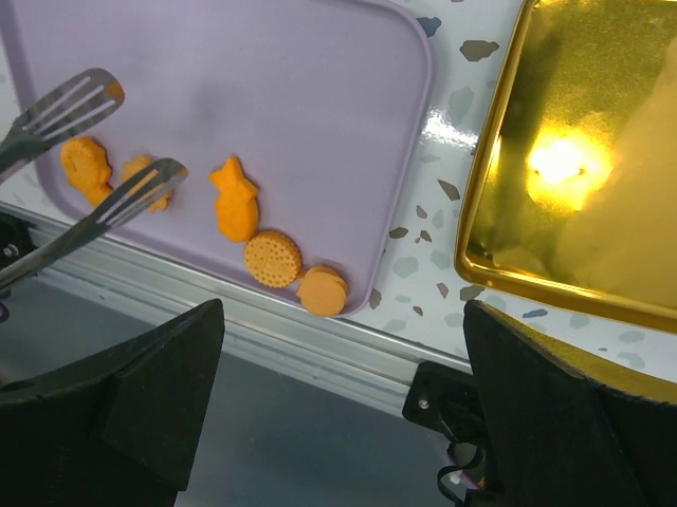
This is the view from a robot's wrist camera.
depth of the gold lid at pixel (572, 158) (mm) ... 231
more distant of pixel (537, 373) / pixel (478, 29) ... pixel (478, 29)
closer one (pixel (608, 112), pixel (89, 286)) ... pixel (608, 112)
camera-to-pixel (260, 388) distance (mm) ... 426
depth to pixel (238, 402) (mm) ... 451
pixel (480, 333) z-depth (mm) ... 132
